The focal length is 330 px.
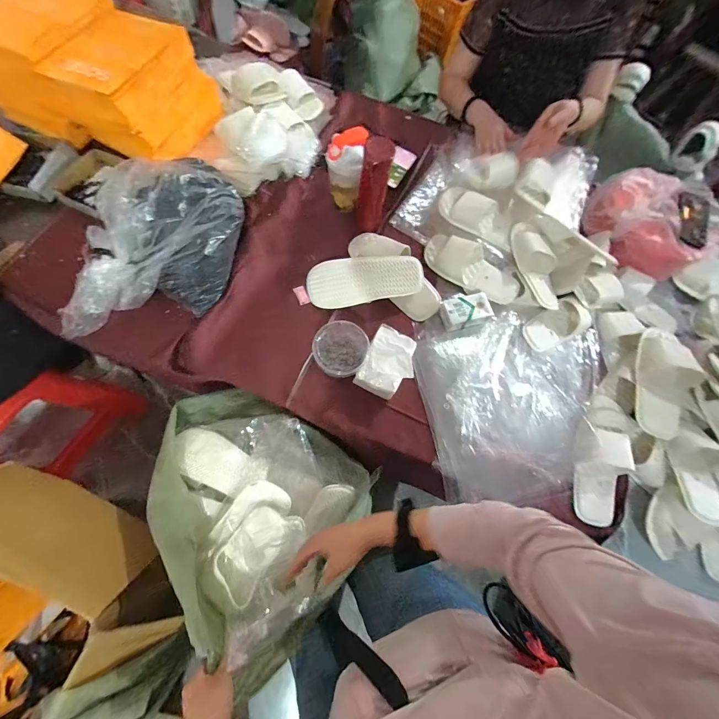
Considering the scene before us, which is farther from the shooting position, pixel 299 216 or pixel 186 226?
pixel 299 216

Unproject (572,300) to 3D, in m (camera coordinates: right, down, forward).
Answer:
(0.494, -0.138, 0.762)

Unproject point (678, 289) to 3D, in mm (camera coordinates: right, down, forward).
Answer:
(817, -180, 839)

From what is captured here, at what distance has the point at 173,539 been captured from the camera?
56.2 centimetres

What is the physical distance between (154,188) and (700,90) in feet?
6.904

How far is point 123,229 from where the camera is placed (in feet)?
2.057

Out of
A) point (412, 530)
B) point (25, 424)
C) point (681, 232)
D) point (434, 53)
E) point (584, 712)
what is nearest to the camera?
point (584, 712)

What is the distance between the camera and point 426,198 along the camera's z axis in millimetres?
870

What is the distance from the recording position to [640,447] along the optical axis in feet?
2.191

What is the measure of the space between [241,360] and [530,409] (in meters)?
0.649

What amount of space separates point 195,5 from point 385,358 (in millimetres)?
1633

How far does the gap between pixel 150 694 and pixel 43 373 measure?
80.0 cm

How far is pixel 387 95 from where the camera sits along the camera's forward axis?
1662 millimetres

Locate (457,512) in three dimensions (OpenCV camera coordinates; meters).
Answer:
(0.127, 0.198, 0.424)

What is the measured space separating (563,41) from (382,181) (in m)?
0.651

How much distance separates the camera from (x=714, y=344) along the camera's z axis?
76.1cm

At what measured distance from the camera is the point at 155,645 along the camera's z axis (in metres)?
0.597

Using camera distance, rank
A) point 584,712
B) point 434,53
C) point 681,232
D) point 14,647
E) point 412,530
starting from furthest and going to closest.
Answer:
1. point 434,53
2. point 681,232
3. point 14,647
4. point 412,530
5. point 584,712

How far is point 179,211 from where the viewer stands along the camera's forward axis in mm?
628

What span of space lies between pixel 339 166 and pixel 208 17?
3.824 feet

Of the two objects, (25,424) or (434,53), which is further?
(434,53)

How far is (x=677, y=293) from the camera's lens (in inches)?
33.03

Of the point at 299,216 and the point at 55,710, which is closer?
the point at 55,710
